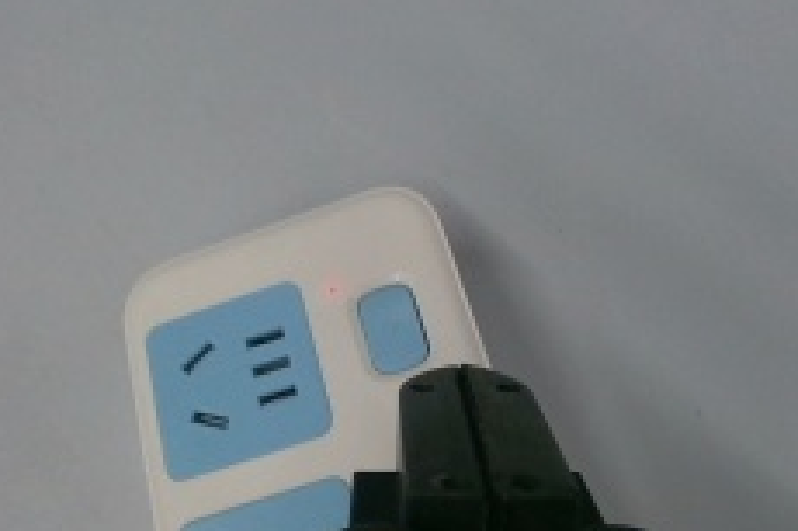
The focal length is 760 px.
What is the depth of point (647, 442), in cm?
15.8
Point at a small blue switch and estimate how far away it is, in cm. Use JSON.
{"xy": [393, 331], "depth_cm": 14.5}
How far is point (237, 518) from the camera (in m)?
0.14
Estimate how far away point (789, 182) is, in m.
0.17
